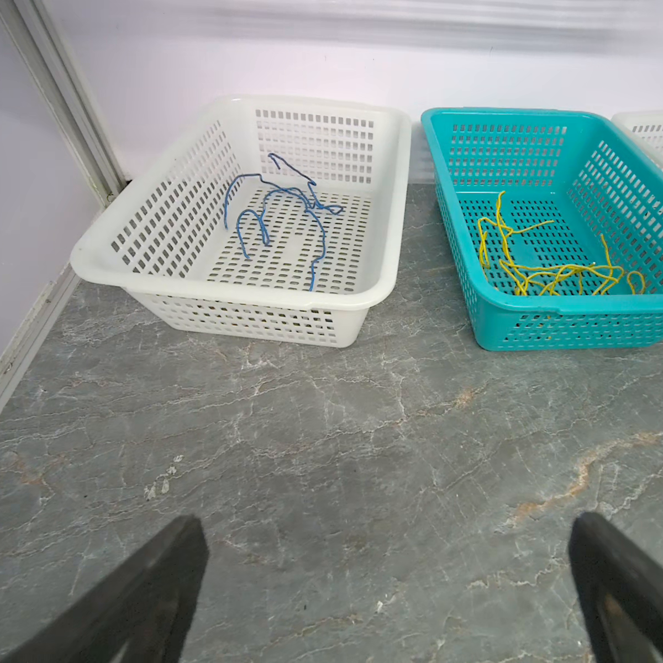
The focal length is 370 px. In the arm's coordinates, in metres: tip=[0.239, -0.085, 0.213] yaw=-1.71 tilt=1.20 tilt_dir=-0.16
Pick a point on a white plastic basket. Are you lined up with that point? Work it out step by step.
White plastic basket: at (158, 247)
Going straight down, the gripper lands at: (357, 632)
Gap right in the image ≈ -0.213 m
Gap up in the image ≈ 0.286 m
Image right, in the arm's axes = (cos(yaw), sin(yaw)) = (cos(-1.71), sin(-1.71)) = (-0.139, -0.990)
Image up, in the arm's axes = (-sin(yaw), cos(yaw)) = (0.990, -0.139)
Move = gap right * image right + gap up * image up = -0.213 * (-0.139, -0.990) + 0.286 * (0.990, -0.139) = (0.313, 0.171) m
Target = tip + move = (0.239, -0.085) + (0.313, 0.171) = (0.552, 0.086) m
Length of the move = sqrt(0.313^2 + 0.171^2) = 0.357 m
Lined up (within 0.02 m)? 0.357 >= 0.02, so no
